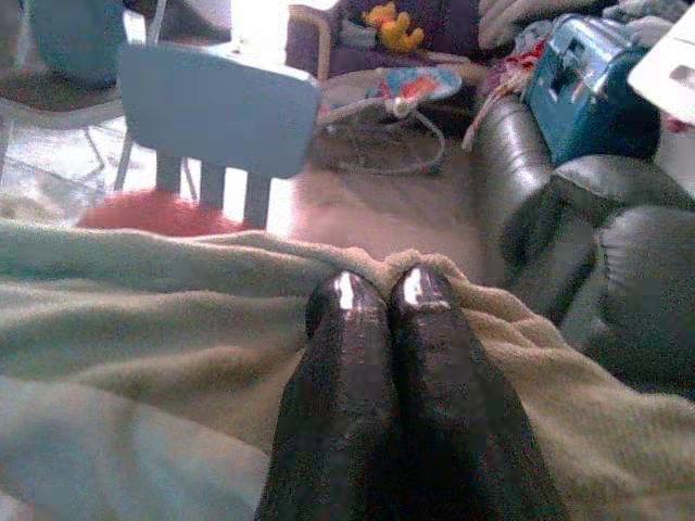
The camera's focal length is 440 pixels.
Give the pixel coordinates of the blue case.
(586, 76)
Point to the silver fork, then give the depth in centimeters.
no silver fork visible
